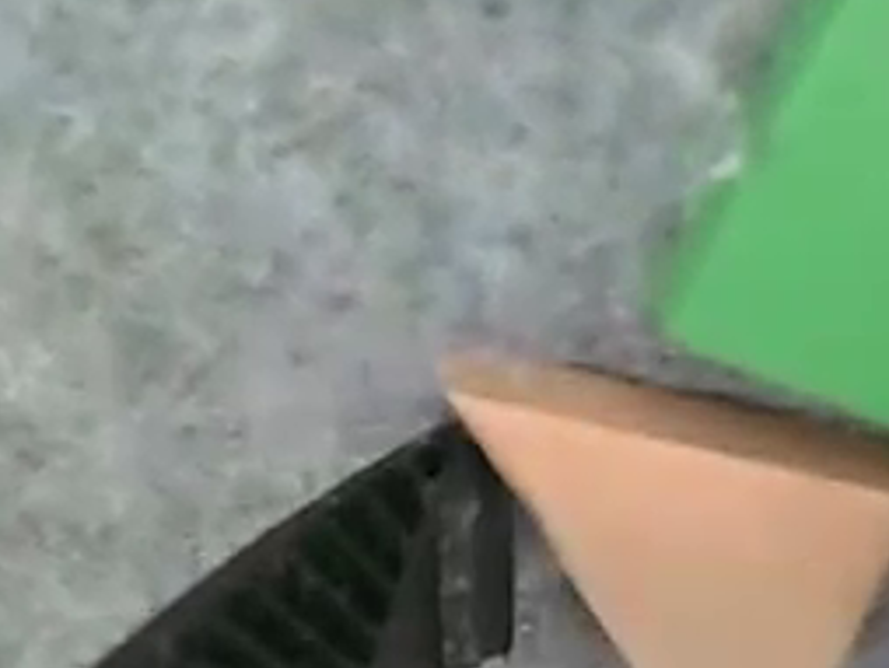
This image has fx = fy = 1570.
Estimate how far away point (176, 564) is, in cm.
12.2
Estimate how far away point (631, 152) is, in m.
0.107
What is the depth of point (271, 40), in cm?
10.3
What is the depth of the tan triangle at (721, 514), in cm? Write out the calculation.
Actual size ≈ 2.3 cm
Endpoints: (586, 607), (846, 429)
Size in the image = √((846 - 586)² + (607 - 429)²) = 315 px
Depth = focal length · actual size / size in the image = 1570 · 2.3 / 315 = 11.5 cm
